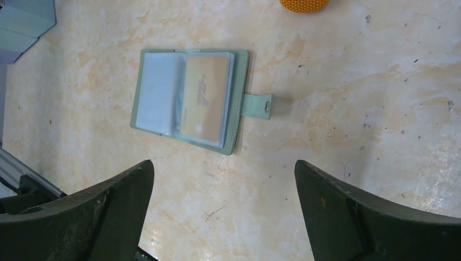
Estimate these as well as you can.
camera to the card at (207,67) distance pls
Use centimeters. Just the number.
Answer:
24.3
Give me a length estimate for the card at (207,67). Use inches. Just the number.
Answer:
3.4
